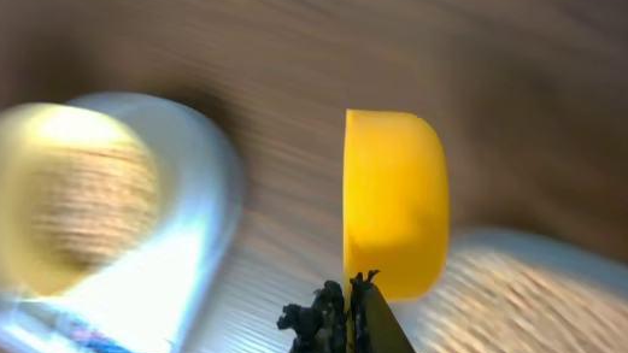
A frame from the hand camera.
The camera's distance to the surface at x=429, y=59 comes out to 28.6 cm.
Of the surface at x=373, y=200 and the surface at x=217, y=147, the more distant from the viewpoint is the surface at x=217, y=147.
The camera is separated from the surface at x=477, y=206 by 26.8 cm.
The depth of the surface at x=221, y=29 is 31.7 cm.
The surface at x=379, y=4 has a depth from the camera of 29.7 cm.
